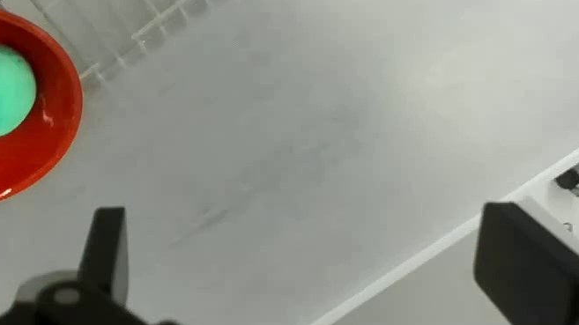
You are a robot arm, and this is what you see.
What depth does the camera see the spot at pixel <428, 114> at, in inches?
About 22.2 in

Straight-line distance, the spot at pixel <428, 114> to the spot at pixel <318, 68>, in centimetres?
About 9.9 cm

